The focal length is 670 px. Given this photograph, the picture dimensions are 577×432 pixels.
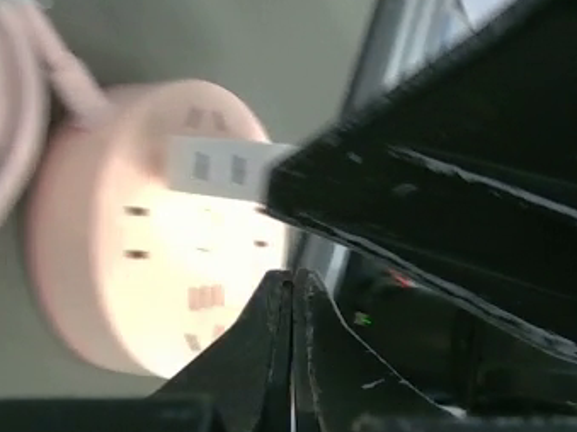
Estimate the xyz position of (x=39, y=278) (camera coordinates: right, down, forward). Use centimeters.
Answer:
(-7.4, 1.8, 19.8)

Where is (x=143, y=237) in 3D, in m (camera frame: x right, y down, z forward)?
(-0.043, 0.006, 0.200)

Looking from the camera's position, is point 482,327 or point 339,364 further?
point 482,327

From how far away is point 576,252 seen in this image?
0.121 m

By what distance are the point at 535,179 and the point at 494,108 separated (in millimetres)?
15

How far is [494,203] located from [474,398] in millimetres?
207

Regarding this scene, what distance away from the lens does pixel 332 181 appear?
0.146m

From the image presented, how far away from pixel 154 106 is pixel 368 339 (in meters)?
0.196

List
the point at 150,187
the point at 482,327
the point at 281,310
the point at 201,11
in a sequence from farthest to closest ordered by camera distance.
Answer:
the point at 482,327 > the point at 201,11 > the point at 150,187 > the point at 281,310

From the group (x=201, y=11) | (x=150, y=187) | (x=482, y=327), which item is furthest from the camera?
(x=482, y=327)

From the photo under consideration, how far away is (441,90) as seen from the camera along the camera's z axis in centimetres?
12.8

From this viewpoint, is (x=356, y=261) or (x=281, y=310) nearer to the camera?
(x=281, y=310)

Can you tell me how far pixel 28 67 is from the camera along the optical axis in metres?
0.182

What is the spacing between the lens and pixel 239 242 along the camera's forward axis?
0.242m

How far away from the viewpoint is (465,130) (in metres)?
0.127

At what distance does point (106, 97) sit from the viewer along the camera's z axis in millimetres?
212

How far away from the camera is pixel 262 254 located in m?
0.256

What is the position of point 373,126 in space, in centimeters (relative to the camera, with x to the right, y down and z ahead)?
(1.8, -1.9, 13.7)

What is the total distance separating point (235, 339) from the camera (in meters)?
0.102

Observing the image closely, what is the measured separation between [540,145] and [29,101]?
13.5 centimetres

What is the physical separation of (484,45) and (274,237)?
154 mm

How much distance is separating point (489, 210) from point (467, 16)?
494mm

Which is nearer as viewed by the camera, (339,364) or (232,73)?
(339,364)
